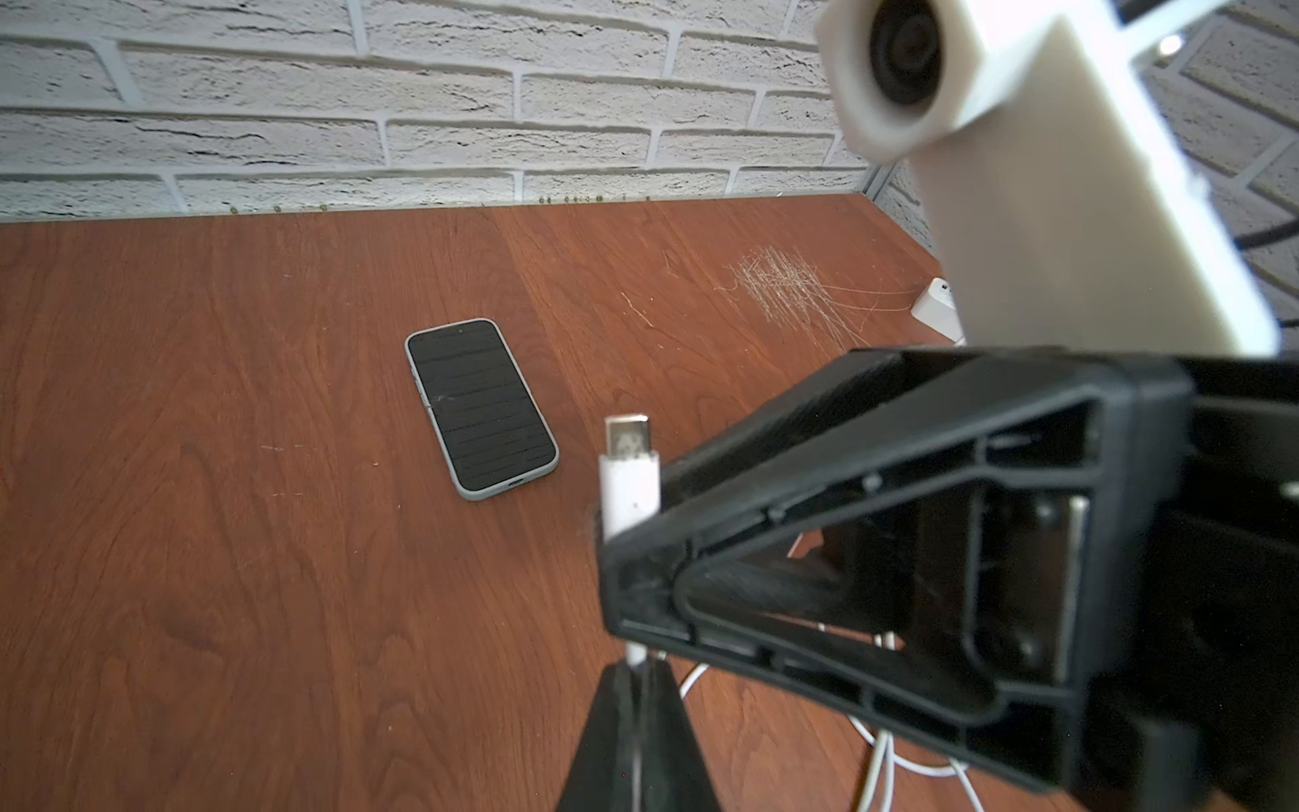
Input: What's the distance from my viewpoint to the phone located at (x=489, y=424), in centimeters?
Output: Approx. 33.3 cm.
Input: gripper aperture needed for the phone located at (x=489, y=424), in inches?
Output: Approx. 2.8 in.
